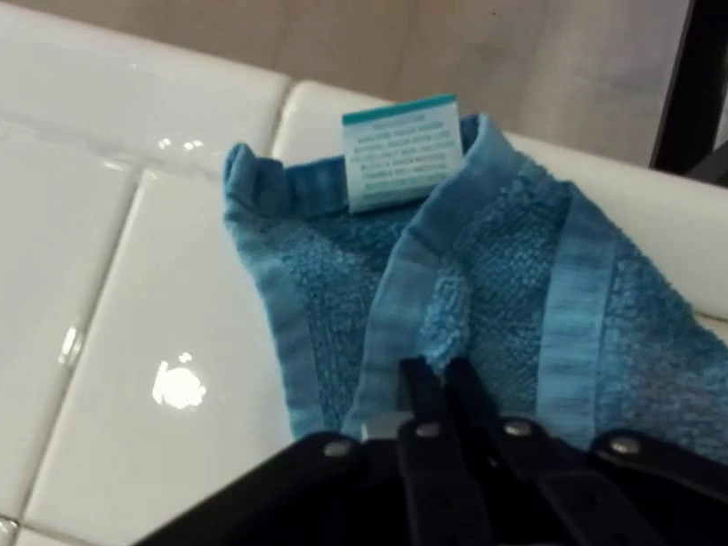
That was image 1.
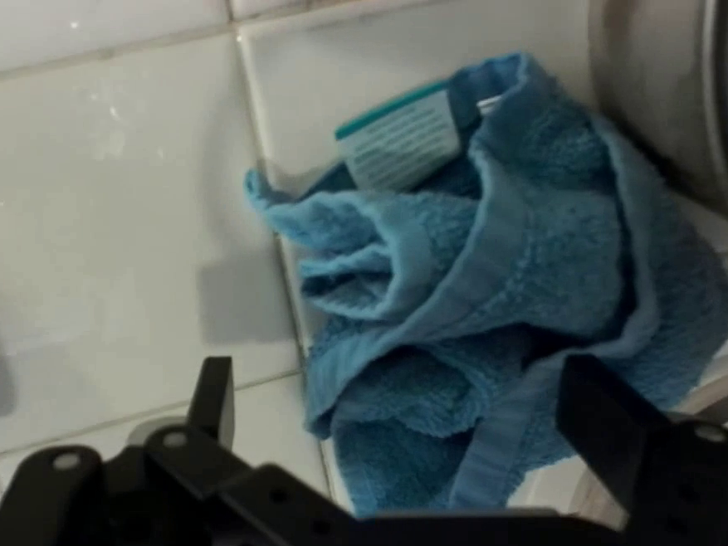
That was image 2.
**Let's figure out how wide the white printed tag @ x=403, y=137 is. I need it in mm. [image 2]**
34 mm

